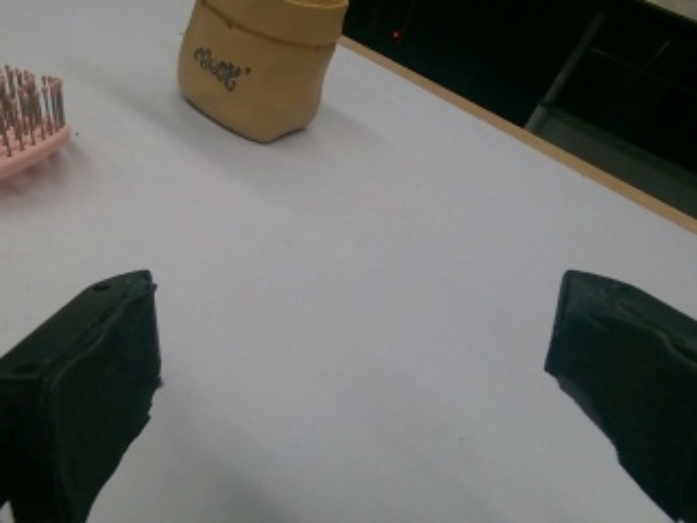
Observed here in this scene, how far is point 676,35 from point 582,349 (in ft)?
3.492

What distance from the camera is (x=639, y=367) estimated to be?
0.078m

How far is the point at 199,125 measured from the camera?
26.2cm

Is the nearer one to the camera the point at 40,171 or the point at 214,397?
the point at 214,397

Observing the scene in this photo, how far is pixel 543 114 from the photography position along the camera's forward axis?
1556mm

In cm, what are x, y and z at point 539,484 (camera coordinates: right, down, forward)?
(6.2, 7.3, 15.9)

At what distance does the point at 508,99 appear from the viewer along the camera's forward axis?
1590 millimetres

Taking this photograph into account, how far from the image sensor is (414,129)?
35.2cm

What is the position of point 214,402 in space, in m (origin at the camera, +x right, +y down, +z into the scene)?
(-0.042, 0.044, 0.144)

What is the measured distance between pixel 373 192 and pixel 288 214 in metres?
0.061

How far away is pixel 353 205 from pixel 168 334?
12.6 centimetres

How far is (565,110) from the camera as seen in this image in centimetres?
154.2

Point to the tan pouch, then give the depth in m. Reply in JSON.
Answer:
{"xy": [262, 66], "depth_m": 0.238}

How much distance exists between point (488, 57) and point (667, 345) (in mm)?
1715

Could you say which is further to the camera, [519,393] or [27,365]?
[519,393]

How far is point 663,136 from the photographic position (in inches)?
57.79

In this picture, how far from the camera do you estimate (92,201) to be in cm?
19.0

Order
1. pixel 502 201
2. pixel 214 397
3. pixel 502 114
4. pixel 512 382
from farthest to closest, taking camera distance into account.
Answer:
1. pixel 502 114
2. pixel 502 201
3. pixel 512 382
4. pixel 214 397
